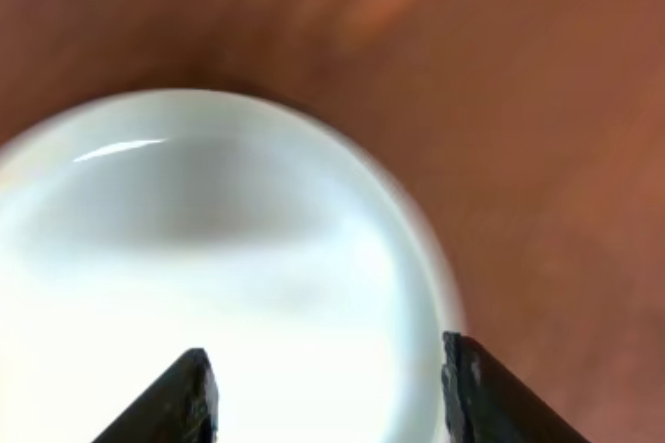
Question: find the forward offset of the top plate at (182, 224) from the fingertips along the gripper's axis
Report lengths in inches.
Answer: 4.8in

Question: What left-right shift would put the TCP in line with the top plate, in inches?
Answer: Left by 2.0in

